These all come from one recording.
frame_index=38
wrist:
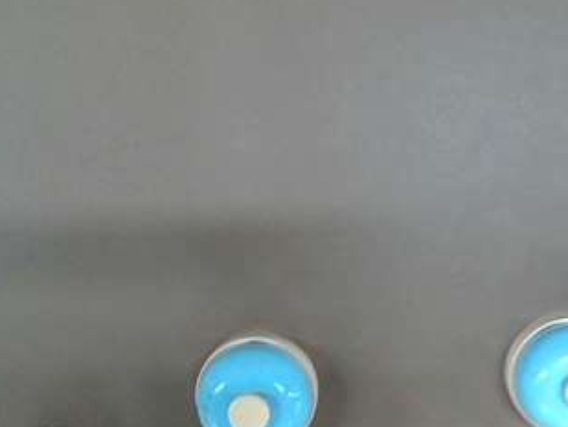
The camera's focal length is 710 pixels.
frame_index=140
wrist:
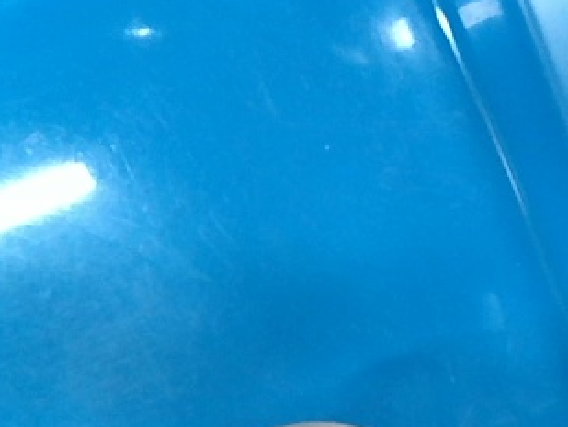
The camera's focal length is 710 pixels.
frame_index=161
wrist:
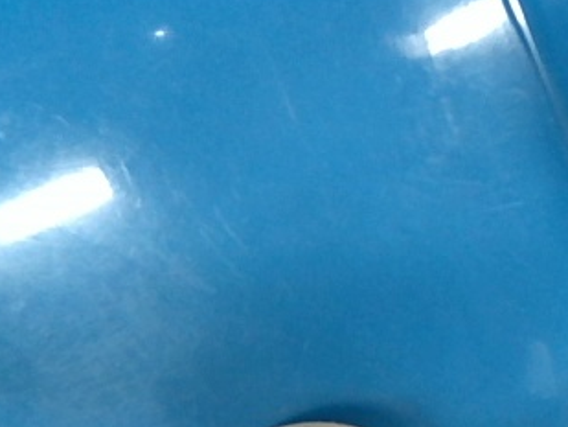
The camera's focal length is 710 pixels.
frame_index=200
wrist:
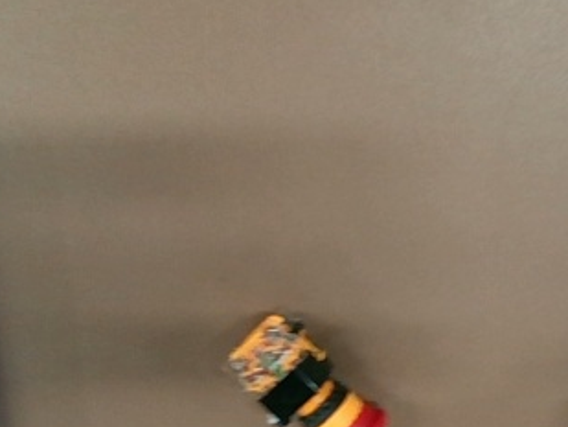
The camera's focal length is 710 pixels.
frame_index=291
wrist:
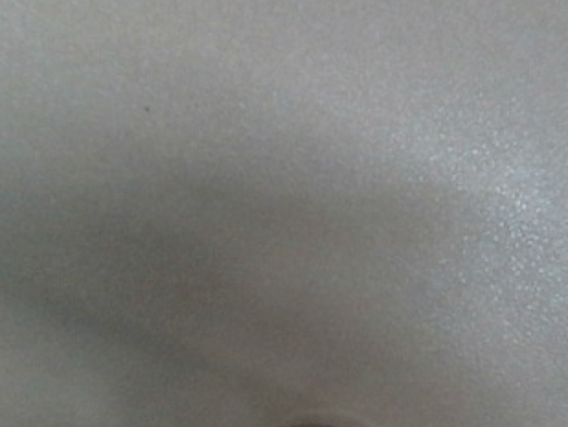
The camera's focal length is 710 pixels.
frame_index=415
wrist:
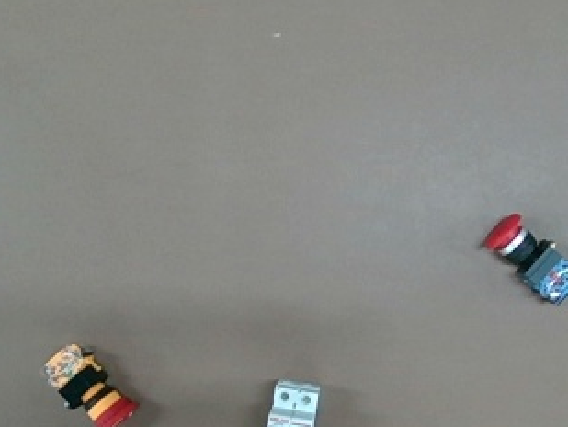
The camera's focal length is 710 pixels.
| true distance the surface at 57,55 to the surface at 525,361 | 47cm |
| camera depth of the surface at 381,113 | 60cm |
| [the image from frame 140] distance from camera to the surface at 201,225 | 19cm |
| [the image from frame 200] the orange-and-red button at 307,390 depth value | 32cm |
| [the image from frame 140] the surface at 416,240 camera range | 18cm |
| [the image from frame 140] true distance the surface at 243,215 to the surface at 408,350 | 6cm |
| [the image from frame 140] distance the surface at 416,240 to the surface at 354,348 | 3cm |
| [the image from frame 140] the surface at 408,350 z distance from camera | 18cm |
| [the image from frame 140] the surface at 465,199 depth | 18cm |
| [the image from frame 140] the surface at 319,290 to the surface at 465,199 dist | 4cm |
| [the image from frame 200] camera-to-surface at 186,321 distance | 35cm |
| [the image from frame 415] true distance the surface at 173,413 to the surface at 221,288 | 12cm |
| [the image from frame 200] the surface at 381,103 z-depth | 33cm |
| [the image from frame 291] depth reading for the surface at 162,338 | 15cm |
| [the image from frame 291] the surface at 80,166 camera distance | 15cm |
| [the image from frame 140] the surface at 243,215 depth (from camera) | 19cm |
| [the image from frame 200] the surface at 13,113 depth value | 35cm |
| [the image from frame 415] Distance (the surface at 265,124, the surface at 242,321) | 17cm |
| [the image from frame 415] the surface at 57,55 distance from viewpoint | 63cm |
